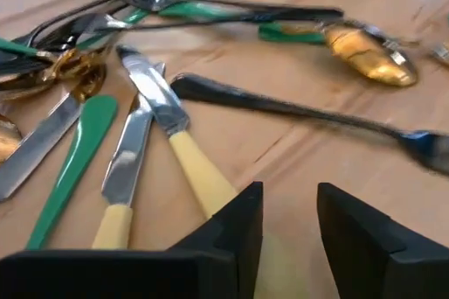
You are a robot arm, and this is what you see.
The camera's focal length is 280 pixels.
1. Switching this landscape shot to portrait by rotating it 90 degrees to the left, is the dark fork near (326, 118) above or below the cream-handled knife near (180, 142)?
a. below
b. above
b.
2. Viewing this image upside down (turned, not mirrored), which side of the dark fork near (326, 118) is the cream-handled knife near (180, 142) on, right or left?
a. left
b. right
b.
